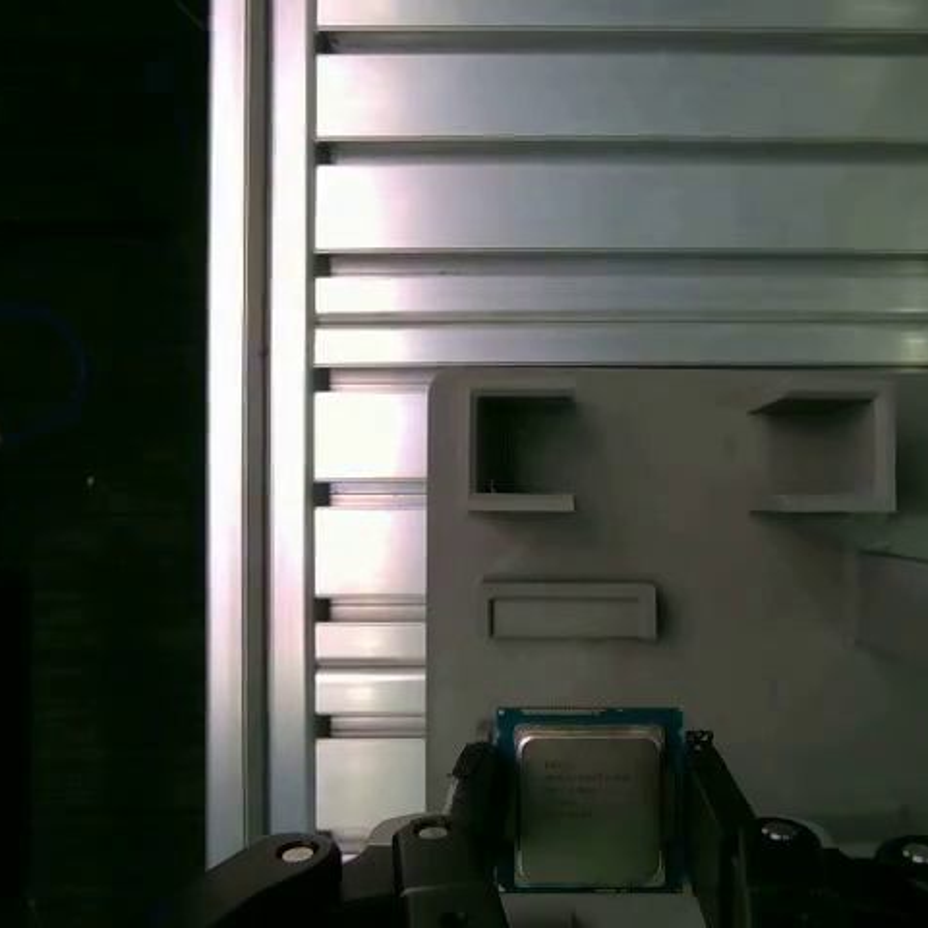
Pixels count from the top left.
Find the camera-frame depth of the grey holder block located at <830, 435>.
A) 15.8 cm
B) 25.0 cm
B
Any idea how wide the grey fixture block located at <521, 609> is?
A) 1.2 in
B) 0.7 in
B
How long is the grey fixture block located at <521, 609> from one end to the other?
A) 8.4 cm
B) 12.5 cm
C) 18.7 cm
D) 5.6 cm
D
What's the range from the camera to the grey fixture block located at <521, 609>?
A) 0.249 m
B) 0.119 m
A
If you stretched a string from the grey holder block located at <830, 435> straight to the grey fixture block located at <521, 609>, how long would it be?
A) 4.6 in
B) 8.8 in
A
